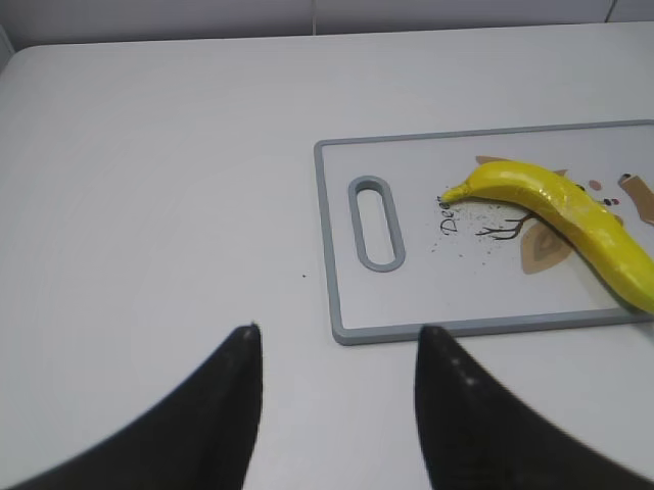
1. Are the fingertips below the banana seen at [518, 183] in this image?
yes
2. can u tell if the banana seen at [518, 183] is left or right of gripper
right
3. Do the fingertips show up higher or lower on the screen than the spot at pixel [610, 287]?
lower
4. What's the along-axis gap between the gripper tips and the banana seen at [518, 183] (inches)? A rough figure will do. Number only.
13
